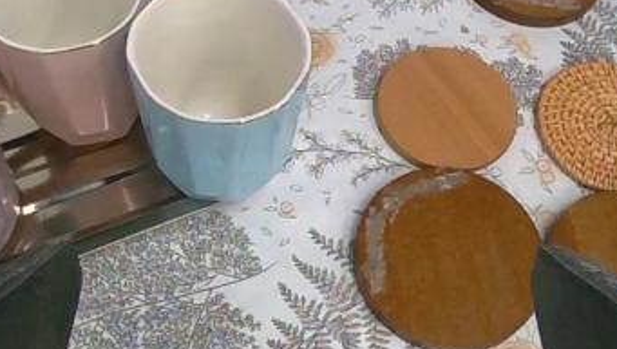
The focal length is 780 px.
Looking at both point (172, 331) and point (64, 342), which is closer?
point (64, 342)

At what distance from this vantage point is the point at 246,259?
17.27 inches

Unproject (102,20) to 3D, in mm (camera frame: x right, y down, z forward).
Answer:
(-109, -81, 410)

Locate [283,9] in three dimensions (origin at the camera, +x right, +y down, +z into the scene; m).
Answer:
(-0.012, -0.077, 0.366)

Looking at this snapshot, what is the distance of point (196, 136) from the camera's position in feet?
1.16

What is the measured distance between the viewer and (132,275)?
428mm

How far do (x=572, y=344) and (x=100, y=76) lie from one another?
0.30 metres

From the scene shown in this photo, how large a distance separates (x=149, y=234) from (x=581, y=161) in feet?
0.87

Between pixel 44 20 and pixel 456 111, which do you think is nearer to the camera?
pixel 44 20

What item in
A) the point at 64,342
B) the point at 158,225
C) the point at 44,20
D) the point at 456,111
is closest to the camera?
the point at 64,342

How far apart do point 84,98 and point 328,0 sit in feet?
0.65

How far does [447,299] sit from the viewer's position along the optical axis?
429 mm

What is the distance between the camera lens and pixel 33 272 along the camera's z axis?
12.6 cm

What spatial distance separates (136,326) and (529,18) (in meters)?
0.33

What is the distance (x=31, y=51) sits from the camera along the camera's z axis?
0.35 metres

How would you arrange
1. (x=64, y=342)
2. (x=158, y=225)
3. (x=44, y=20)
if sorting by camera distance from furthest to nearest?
1. (x=158, y=225)
2. (x=44, y=20)
3. (x=64, y=342)

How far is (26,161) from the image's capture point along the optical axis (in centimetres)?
44.7

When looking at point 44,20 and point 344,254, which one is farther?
point 344,254

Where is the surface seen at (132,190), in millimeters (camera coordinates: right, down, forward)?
(-100, 9, 445)

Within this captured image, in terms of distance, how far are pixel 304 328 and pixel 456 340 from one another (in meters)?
0.08

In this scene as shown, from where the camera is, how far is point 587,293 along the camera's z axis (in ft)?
0.40

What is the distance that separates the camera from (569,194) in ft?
1.56

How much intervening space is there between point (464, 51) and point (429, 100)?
0.175 ft
